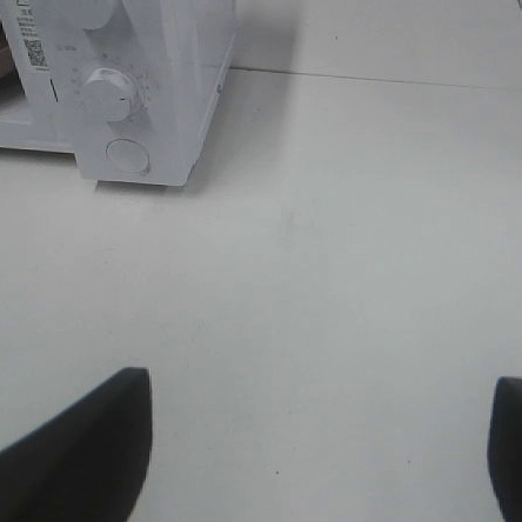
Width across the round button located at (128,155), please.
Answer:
3.4 cm.
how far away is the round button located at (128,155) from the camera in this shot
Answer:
49.2 cm.
